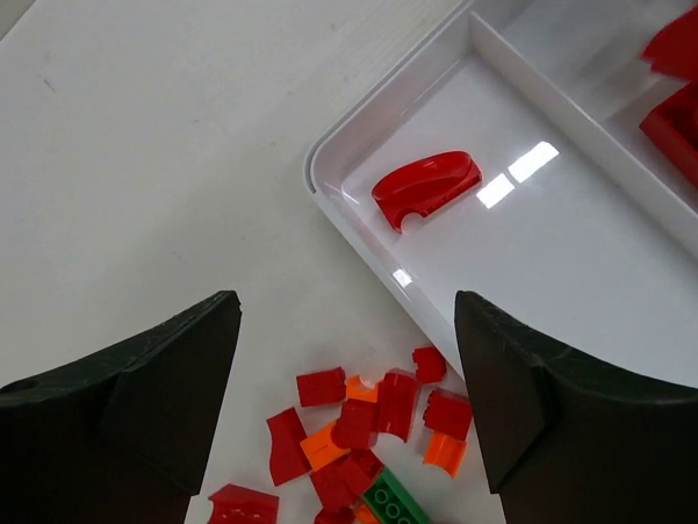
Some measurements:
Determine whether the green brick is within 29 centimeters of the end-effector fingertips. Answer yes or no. yes
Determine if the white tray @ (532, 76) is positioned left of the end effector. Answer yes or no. no
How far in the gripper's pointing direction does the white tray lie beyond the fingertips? about 9.8 centimeters
